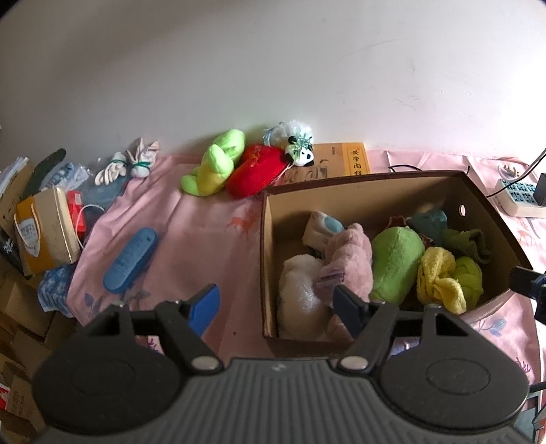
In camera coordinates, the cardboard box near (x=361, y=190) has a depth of 0.345 m.
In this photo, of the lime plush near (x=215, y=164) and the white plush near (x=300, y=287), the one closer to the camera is the white plush.
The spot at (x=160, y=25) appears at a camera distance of 0.395 m.
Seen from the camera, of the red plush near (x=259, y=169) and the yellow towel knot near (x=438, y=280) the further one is the red plush.
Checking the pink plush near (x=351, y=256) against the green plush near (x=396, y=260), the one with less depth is the pink plush.
